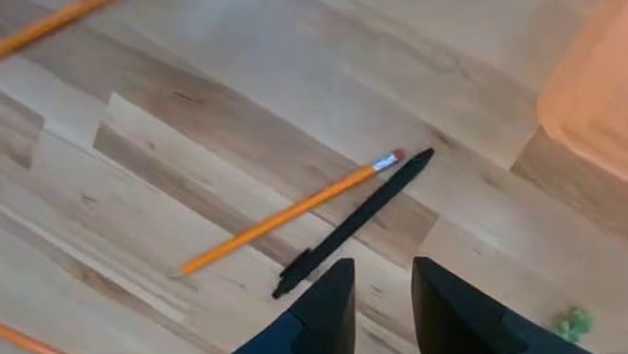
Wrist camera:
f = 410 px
Input: To drag the thin orange-tan wooden pencil @ column 59, row 17 away from the orange pencil @ column 393, row 158, should I pull it leftward in the picture?
Output: yes
Input: Which would a vertical shutter slit moving right-to-left across the frame expose last, the thin orange-tan wooden pencil @ column 59, row 17 or the orange pencil @ column 393, row 158?
Output: the thin orange-tan wooden pencil
